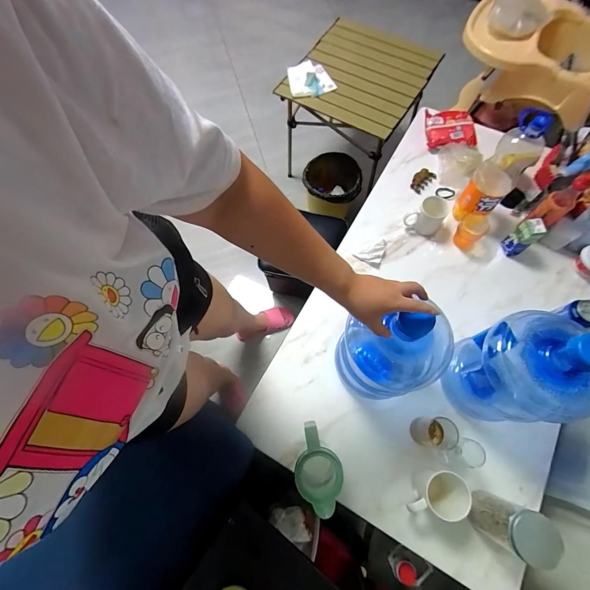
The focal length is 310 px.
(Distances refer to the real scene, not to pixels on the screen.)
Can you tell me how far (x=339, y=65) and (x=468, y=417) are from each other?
141.1 centimetres

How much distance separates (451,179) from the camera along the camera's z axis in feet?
3.179

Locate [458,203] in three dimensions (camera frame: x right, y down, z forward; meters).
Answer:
(0.482, -0.271, 0.907)

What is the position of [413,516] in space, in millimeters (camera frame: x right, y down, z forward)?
(260, 487, 678)

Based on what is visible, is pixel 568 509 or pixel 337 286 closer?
pixel 337 286

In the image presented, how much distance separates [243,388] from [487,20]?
1521mm

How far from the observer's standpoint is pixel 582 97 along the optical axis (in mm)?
924

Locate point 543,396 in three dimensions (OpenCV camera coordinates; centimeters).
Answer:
(44.6, 18.2, 55.1)

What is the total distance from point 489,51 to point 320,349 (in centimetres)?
112.2

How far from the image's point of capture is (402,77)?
1240 millimetres

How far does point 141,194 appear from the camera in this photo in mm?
215

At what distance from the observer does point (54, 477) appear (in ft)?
0.716

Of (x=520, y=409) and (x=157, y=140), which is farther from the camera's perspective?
(x=520, y=409)

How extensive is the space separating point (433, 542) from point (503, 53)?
4.694 ft

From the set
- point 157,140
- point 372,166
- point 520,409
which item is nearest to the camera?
point 157,140

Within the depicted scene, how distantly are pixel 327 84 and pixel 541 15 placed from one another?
677 mm

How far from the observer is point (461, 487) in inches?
23.71

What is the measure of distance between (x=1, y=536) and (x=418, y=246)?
3.178 feet

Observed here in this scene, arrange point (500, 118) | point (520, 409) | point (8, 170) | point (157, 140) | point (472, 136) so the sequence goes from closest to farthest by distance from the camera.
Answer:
point (8, 170) < point (157, 140) < point (520, 409) < point (472, 136) < point (500, 118)

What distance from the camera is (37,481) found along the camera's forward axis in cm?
21.0

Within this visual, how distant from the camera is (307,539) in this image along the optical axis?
67.0 centimetres

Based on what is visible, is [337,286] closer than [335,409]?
Yes

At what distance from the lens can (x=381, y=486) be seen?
703mm
